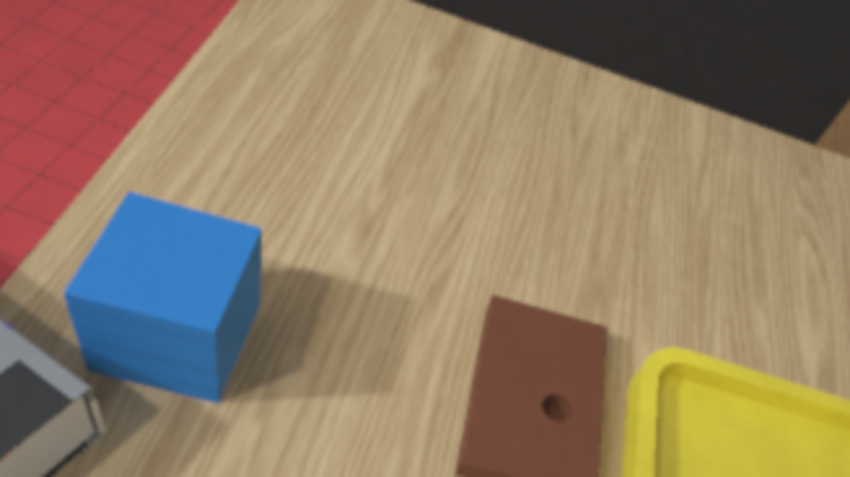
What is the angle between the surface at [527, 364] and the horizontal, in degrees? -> 0
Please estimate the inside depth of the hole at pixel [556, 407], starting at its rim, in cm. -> 0.9
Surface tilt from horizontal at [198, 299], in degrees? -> 0
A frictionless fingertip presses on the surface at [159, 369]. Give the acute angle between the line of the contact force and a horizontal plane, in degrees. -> 0
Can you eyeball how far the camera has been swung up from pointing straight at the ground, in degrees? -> 43
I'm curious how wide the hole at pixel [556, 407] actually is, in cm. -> 1.1
